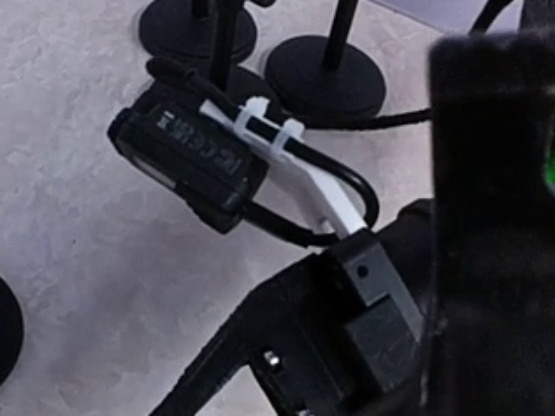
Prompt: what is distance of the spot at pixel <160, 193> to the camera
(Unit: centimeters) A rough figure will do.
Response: 46 centimeters

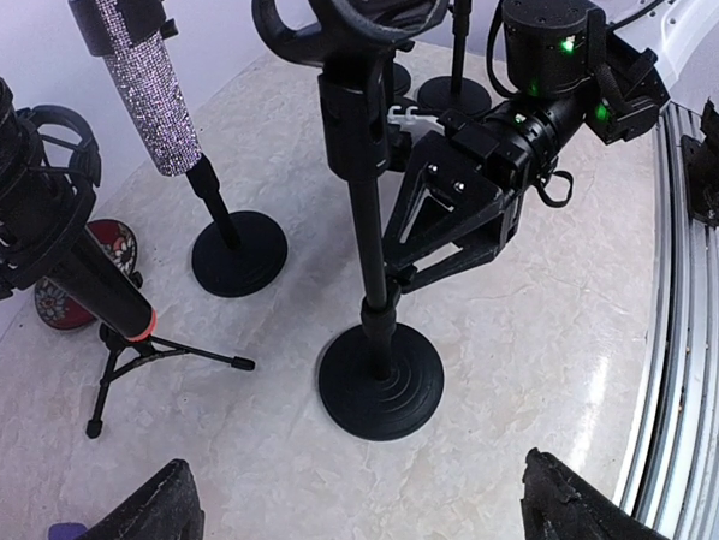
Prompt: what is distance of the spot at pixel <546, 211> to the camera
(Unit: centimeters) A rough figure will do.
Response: 48 centimeters

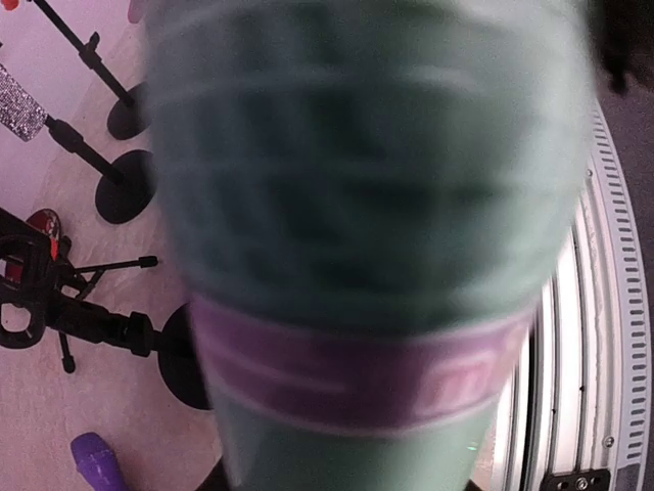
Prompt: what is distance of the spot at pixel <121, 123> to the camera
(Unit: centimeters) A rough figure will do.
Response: 48 centimeters

